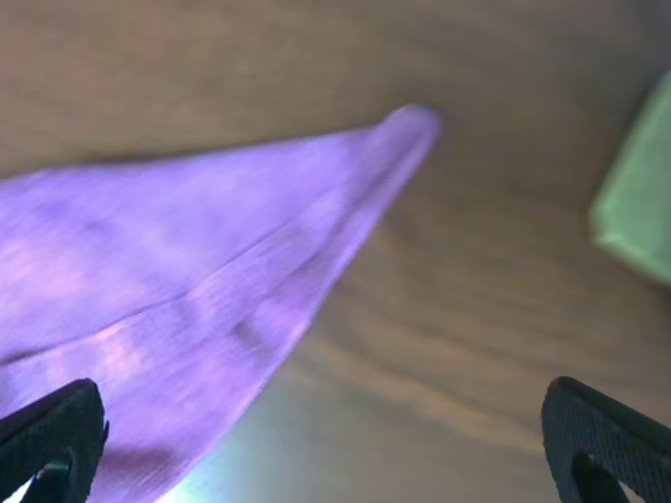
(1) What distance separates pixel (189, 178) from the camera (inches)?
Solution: 9.6 in
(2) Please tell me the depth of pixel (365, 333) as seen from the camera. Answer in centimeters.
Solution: 24.4 cm
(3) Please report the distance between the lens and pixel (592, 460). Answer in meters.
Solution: 0.077 m
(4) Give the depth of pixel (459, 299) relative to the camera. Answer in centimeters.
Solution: 24.7 cm
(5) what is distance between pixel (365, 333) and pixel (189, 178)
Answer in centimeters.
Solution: 12.7 cm
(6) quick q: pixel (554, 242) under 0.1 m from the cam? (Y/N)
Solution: N
